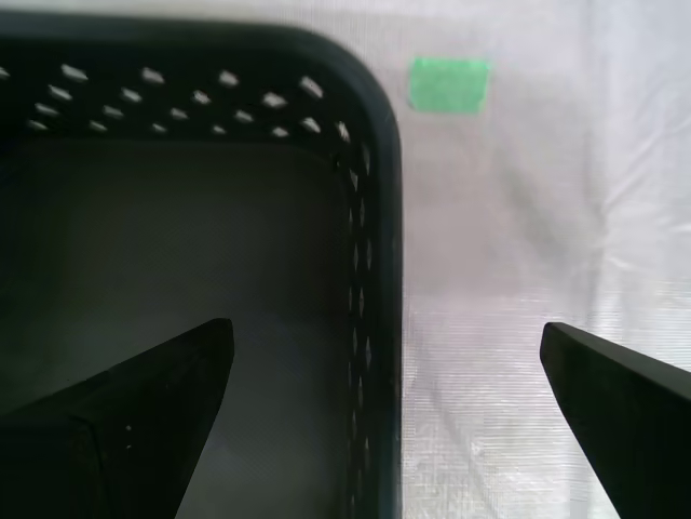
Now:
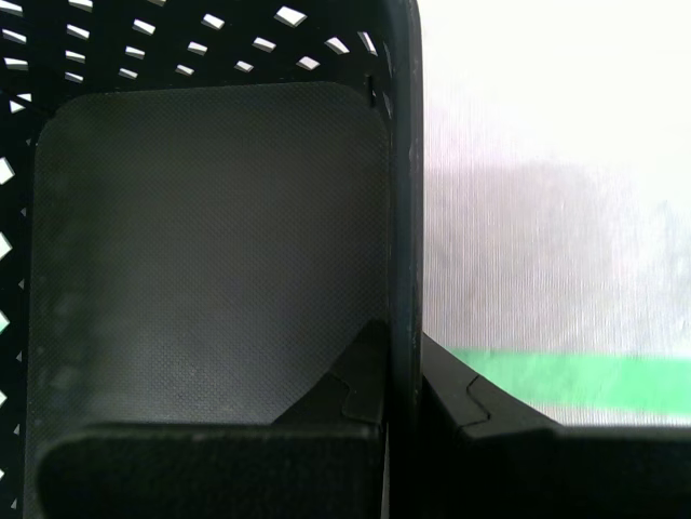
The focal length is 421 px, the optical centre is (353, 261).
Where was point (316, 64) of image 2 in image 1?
moved
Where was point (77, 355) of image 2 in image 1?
out of view
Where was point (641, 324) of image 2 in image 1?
out of view
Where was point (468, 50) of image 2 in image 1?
out of view
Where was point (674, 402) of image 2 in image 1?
out of view
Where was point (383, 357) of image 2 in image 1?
on the gripper
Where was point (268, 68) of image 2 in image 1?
moved
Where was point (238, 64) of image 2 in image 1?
moved
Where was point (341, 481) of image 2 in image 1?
on the gripper
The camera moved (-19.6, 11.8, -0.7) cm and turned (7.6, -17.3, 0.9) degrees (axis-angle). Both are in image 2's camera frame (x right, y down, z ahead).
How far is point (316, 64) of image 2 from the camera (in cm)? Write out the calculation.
Match in image 1: it moved, so can't triangulate
Depth by eye ~ 15.1 cm
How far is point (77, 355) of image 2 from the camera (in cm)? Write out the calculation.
Match in image 1: out of view, so can't triangulate
Depth by eye ~ 17.4 cm
